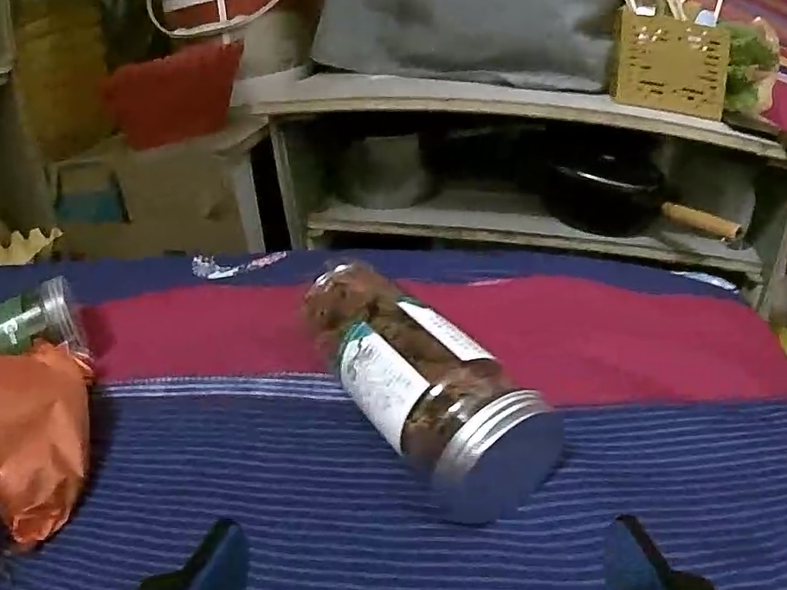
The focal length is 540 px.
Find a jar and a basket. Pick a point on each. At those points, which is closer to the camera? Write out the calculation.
Jar: at (486, 441), depth ≈ 18.2 cm
Basket: at (673, 67), depth ≈ 54.2 cm
Compare the depths: 18.2 < 54.2
Closer to the camera: jar
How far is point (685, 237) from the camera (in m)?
0.698
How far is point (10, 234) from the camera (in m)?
0.619
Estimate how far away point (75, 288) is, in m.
0.358
